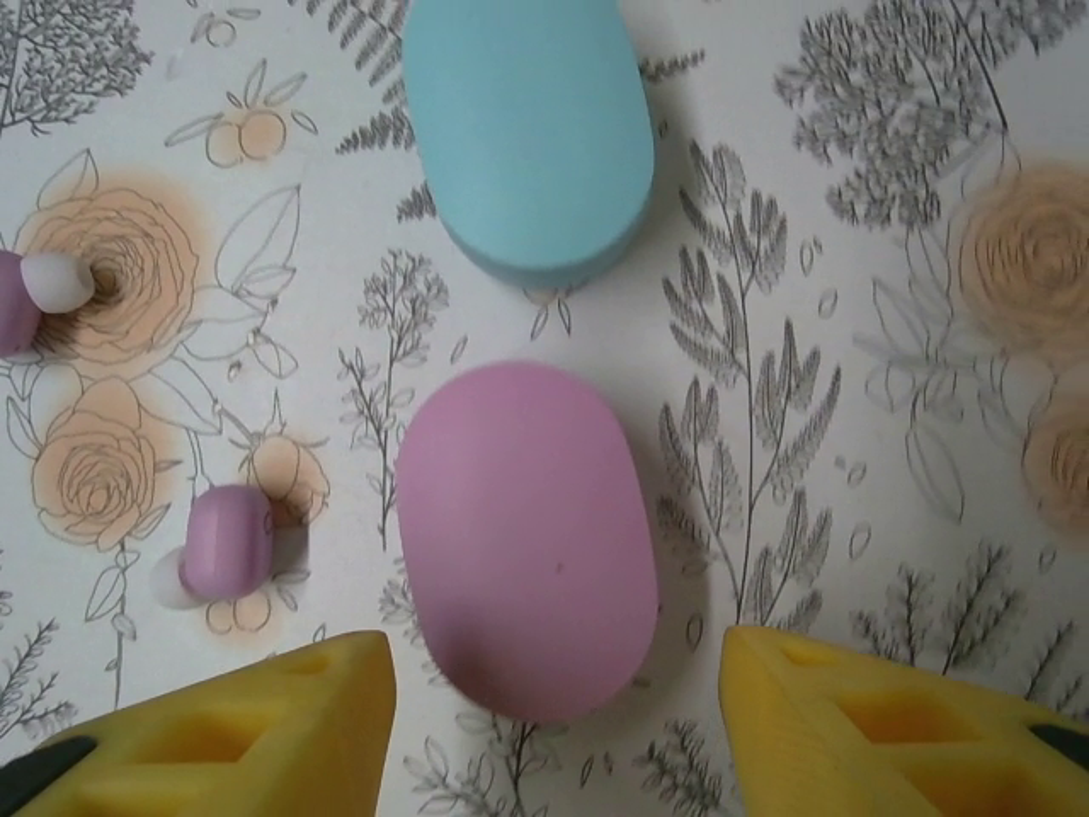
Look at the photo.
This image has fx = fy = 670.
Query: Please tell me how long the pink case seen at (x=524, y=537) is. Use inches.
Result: approximately 2.3 inches
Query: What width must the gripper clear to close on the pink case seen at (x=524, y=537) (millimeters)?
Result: approximately 41 millimeters
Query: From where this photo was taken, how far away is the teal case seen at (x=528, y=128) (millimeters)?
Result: approximately 112 millimeters
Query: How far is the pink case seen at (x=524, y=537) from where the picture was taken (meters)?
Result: approximately 0.107 meters
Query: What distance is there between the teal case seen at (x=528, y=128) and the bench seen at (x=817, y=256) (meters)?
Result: approximately 0.064 meters
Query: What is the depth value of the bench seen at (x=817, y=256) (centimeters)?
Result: approximately 13.5 centimeters
